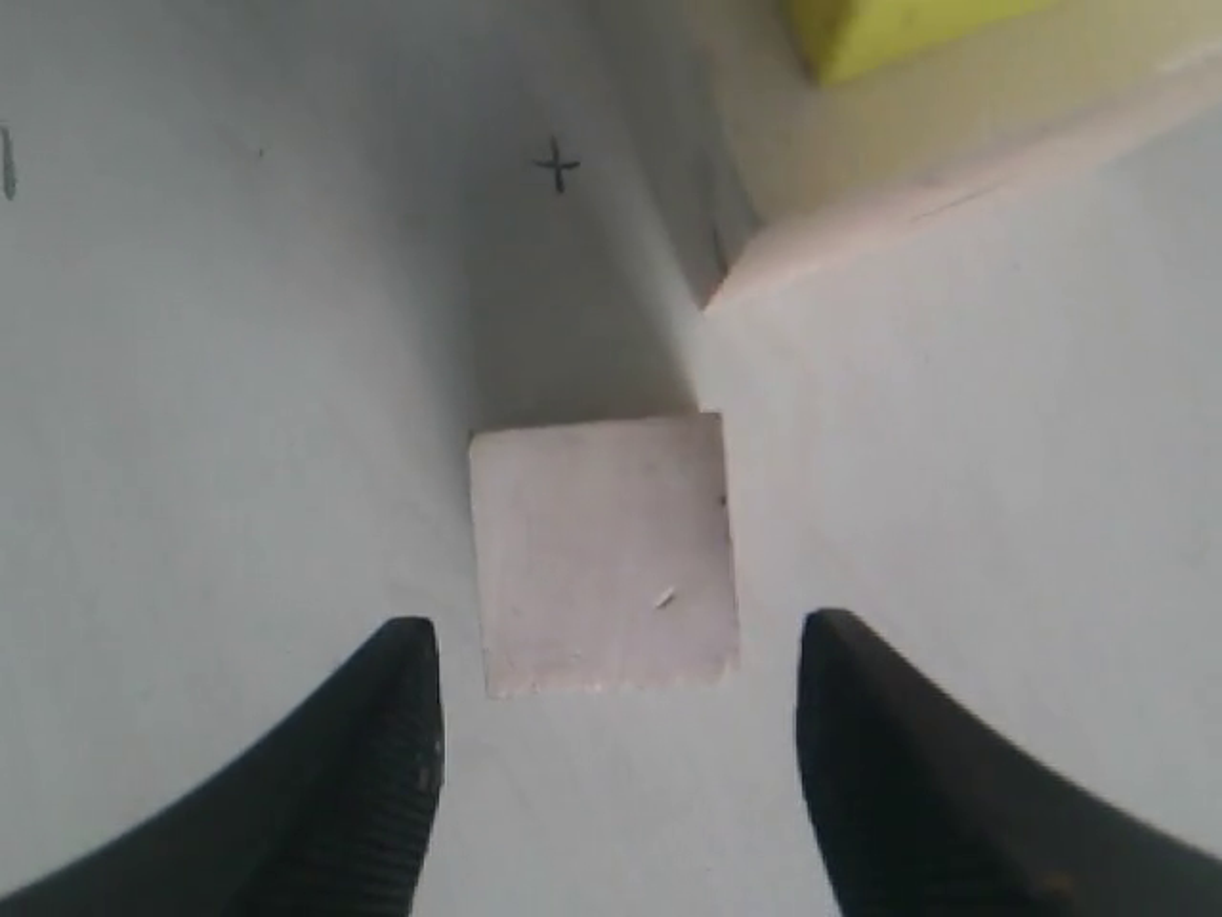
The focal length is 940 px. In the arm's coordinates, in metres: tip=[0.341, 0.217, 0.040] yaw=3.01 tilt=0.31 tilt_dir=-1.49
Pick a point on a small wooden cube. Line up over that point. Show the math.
Small wooden cube: at (606, 554)
Spot straight below the gripper: (625, 639)
Error right in the picture ≈ -0.004 m
Error up in the picture ≈ 0.013 m
Picture right, in the arm's axes = (cos(yaw), sin(yaw)) = (cos(3.01), sin(3.01)) = (-0.991, 0.131)
Picture up, in the arm's axes = (-sin(yaw), cos(yaw)) = (-0.131, -0.991)
Move = error right * picture right + error up * picture up = -0.004 * (-0.991, 0.131) + 0.013 * (-0.131, -0.991) = (0.002, -0.013) m
Goal = tip + move = (0.341, 0.217) + (0.002, -0.013) = (0.343, 0.204) m
Distance to move = sqrt(0.002^2 + (-0.013)^2) = 0.013 m
Lined up to begin with (within 0.02 m)? 0.013 < 0.02, so yes
